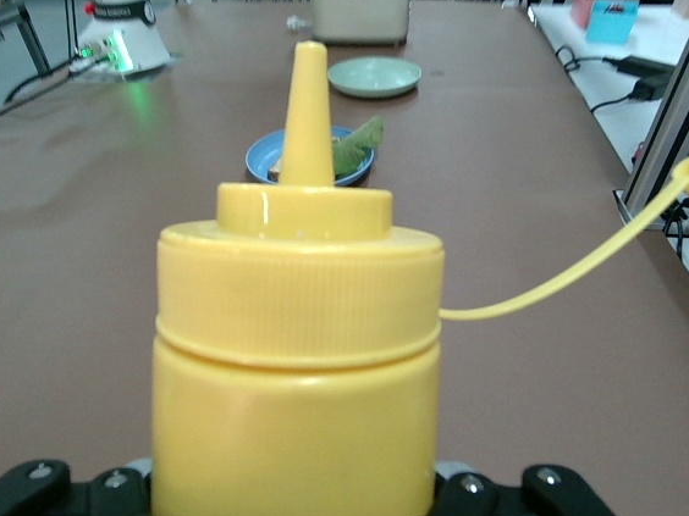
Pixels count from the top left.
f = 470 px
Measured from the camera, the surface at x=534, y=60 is 44 in away.
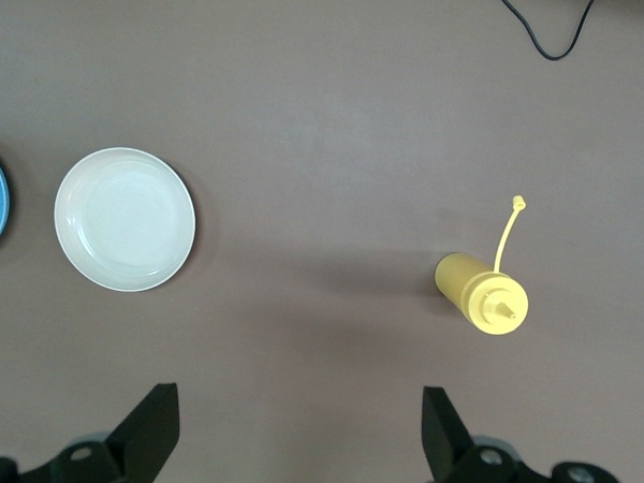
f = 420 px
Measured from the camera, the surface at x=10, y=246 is 24 in away.
